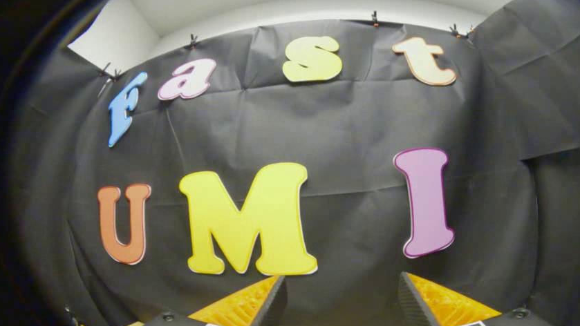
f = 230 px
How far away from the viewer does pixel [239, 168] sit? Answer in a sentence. I'd say 561 mm.
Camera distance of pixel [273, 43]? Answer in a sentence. That's 736 mm.
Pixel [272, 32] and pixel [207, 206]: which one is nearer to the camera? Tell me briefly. Pixel [207, 206].
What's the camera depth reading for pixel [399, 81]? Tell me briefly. Roughly 624 mm.
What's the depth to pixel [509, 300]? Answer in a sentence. It's 287 mm away.
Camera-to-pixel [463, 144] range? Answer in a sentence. It's 492 mm away.
